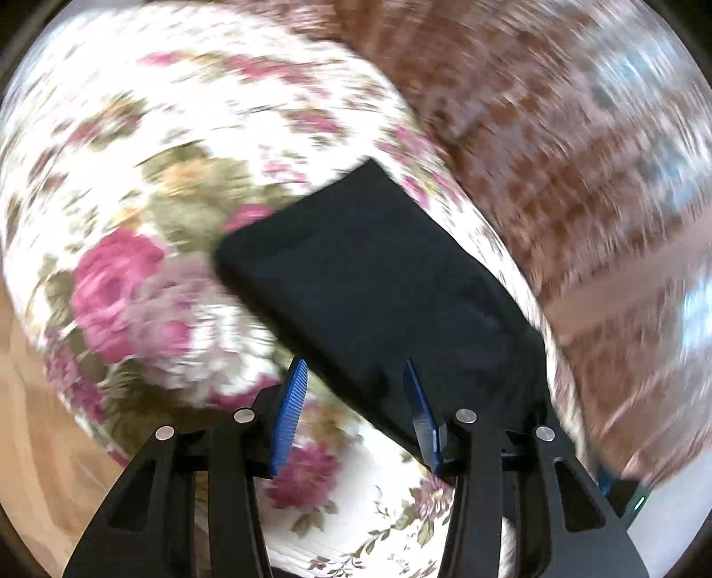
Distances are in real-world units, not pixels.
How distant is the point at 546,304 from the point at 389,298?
0.56 meters

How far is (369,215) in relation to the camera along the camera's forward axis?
8.49 inches

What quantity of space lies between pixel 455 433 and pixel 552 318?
644 mm

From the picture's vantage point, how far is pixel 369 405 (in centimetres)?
15.3

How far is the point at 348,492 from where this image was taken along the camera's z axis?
123 mm

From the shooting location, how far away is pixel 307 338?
0.15m

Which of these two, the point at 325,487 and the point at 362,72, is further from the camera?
the point at 362,72

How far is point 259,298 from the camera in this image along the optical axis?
0.462ft

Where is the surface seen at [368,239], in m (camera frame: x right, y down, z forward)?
(0.009, -0.043, 0.203)

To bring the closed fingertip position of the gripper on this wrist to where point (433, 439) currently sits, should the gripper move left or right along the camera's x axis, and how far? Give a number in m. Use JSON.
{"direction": "right", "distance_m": 0.022}

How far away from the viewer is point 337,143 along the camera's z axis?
0.887ft

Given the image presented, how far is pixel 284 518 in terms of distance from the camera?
0.10m

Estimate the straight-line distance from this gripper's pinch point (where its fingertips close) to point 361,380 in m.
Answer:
0.03

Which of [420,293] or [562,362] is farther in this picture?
[562,362]

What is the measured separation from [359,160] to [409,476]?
0.995 ft

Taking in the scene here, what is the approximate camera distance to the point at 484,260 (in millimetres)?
381

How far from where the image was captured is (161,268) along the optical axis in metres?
0.11

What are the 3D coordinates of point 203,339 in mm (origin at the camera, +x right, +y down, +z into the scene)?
(-71, 20, 113)

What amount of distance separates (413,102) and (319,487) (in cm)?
58.9

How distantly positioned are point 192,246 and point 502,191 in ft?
1.76

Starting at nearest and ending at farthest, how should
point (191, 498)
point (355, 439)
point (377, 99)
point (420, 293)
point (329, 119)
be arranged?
point (191, 498)
point (355, 439)
point (420, 293)
point (329, 119)
point (377, 99)

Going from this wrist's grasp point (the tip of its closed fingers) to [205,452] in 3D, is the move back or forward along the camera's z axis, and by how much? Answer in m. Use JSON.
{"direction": "back", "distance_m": 0.067}

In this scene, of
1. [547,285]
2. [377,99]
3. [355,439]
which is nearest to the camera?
[355,439]

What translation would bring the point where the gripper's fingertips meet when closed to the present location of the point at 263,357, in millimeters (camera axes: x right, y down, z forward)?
(-47, -5, 0)

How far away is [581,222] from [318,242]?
0.52 metres

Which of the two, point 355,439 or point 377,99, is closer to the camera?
point 355,439

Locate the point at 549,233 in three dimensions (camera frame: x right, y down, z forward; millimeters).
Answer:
(403, -134, 457)
